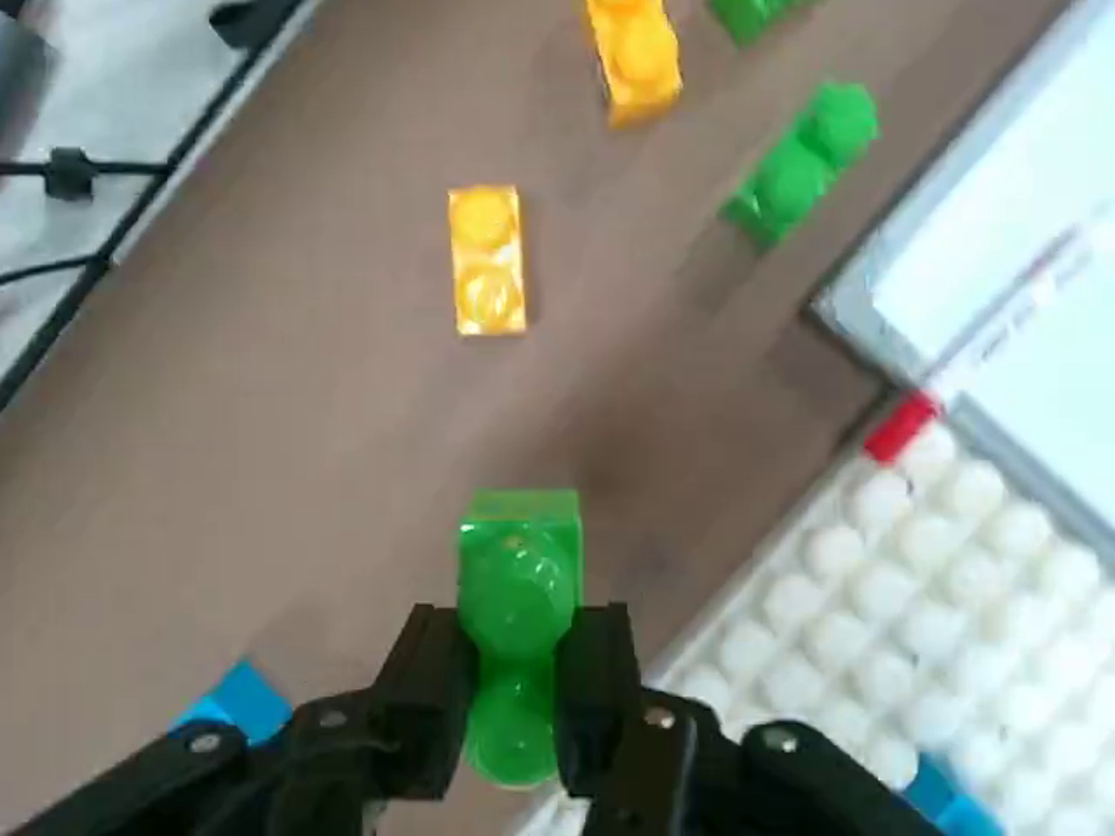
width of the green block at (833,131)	0.029 metres.
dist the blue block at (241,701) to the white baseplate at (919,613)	0.337 metres.
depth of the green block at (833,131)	0.275 metres.
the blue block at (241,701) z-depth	0.338 metres.
